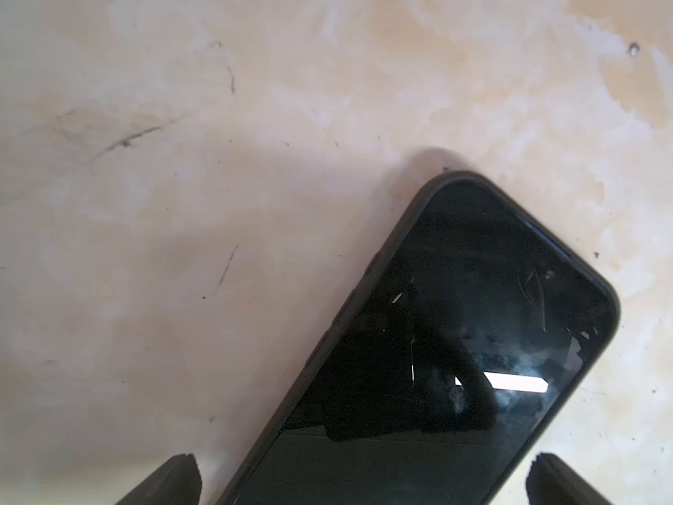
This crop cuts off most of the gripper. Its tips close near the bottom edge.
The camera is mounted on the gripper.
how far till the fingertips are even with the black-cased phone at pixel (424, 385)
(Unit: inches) 0.8in or so.
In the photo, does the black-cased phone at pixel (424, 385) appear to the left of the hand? No
